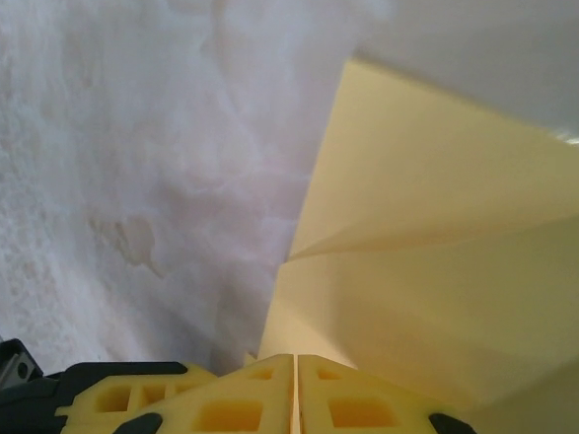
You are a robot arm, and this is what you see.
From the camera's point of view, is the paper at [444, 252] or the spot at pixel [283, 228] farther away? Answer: The spot at pixel [283, 228]
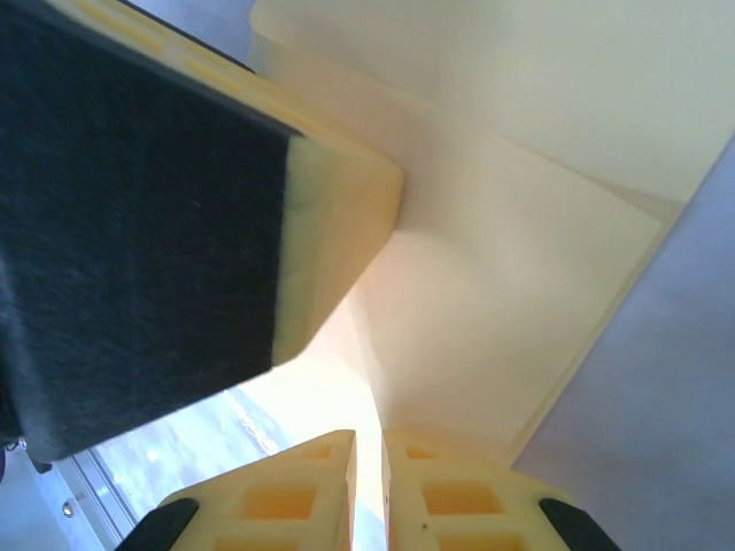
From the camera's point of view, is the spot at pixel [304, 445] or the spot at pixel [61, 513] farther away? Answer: The spot at pixel [61, 513]
